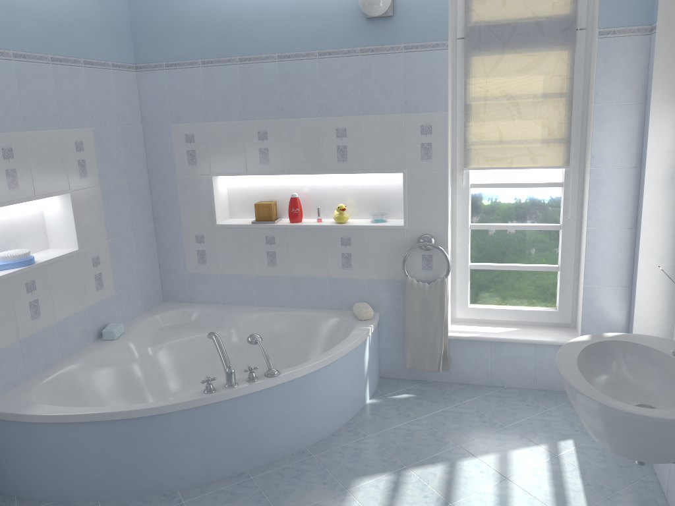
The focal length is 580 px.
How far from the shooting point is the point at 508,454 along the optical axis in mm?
2906

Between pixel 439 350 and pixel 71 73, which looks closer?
pixel 71 73

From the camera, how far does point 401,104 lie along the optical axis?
3363 millimetres

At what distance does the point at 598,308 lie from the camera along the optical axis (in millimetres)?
3342

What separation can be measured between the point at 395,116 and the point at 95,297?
6.71 feet

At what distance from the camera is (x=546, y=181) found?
3.45 meters

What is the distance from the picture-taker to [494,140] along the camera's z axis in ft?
11.3

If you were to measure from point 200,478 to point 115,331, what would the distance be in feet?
3.65

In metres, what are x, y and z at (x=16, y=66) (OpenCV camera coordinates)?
(-1.56, -0.91, 2.84)

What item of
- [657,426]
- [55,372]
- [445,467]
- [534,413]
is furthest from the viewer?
[534,413]

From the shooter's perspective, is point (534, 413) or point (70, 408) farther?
point (534, 413)

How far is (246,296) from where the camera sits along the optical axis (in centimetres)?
393

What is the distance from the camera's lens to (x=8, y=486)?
2751 millimetres

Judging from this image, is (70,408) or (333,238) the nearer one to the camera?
(70,408)

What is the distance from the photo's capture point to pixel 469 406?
3.38m

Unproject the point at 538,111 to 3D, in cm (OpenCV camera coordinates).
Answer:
(115, -81, 334)

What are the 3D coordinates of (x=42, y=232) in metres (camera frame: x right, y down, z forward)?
(-1.65, -0.11, 3.27)

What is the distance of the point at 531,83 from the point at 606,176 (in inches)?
26.3

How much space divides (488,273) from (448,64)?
129 centimetres

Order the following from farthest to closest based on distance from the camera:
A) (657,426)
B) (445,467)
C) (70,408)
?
(445,467)
(70,408)
(657,426)

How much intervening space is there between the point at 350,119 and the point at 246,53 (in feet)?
2.48

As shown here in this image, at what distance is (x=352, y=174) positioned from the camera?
12.3ft

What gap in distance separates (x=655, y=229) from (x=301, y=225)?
2001mm
